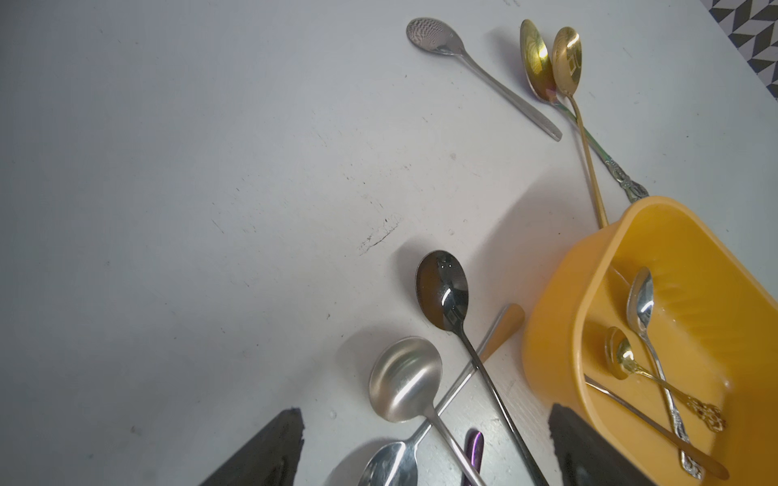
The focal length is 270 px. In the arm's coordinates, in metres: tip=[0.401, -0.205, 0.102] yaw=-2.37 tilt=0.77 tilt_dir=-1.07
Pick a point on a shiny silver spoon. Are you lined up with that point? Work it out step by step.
Shiny silver spoon: pixel (391, 463)
Going straight down, the gripper lands at: (382, 385)
Gap right in the picture ~ 0.008 m
Gap up in the picture ~ -0.044 m
Picture right, in the arm's axes = (cos(yaw), sin(yaw)) = (cos(-2.37), sin(-2.37)) = (-0.717, -0.697)
Picture up, in the arm's axes = (-sin(yaw), cos(yaw)) = (0.697, -0.717)
Move = gap right * picture right + gap up * picture up = 0.008 * (-0.717, -0.697) + (-0.044) * (0.697, -0.717) = (-0.036, 0.026) m
Goal = tip + move = (0.401, -0.205) + (-0.036, 0.026) = (0.365, -0.179) m
Length of the move = sqrt((-0.036)**2 + 0.026**2) = 0.044 m
Lined up (within 0.02 m)? 0.044 >= 0.02, so no
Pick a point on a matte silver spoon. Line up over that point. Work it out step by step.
Matte silver spoon: pixel (404, 378)
Going straight down, the gripper lands at: (382, 385)
Gap right in the picture ~ 0.013 m
Gap up in the picture ~ 0.003 m
Picture right, in the arm's axes = (cos(yaw), sin(yaw)) = (cos(-2.37), sin(-2.37)) = (-0.717, -0.697)
Picture up, in the arm's axes = (-sin(yaw), cos(yaw)) = (0.697, -0.717)
Move = gap right * picture right + gap up * picture up = 0.013 * (-0.717, -0.697) + 0.003 * (0.697, -0.717) = (-0.007, -0.011) m
Goal = tip + move = (0.401, -0.205) + (-0.007, -0.011) = (0.394, -0.216) m
Length of the move = sqrt((-0.007)**2 + (-0.011)**2) = 0.013 m
Already lined up (within 0.02 m)? 0.013 < 0.02, so yes
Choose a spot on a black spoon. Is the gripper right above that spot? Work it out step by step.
Black spoon: pixel (443, 290)
Going straight down, the gripper lands at: (382, 385)
Gap right in the picture ~ 0.038 m
Gap up in the picture ~ 0.054 m
Picture right, in the arm's axes = (cos(yaw), sin(yaw)) = (cos(-2.37), sin(-2.37)) = (-0.717, -0.697)
Picture up, in the arm's axes = (-sin(yaw), cos(yaw)) = (0.697, -0.717)
Move = gap right * picture right + gap up * picture up = 0.038 * (-0.717, -0.697) + 0.054 * (0.697, -0.717) = (0.010, -0.065) m
Goal = tip + move = (0.401, -0.205) + (0.010, -0.065) = (0.411, -0.270) m
Length of the move = sqrt(0.010**2 + (-0.065)**2) = 0.066 m
Lined up (within 0.02 m)? 0.066 >= 0.02, so no
